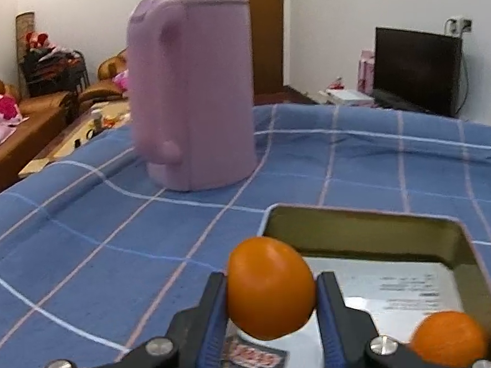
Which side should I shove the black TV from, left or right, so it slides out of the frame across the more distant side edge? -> right
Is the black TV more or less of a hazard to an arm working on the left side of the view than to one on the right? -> less
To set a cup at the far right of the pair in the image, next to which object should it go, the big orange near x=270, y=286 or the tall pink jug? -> the big orange
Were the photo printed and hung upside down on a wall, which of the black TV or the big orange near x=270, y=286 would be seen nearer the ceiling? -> the big orange
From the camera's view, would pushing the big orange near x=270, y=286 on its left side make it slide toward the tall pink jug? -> no
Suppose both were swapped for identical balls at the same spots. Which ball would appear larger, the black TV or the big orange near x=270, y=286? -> the big orange
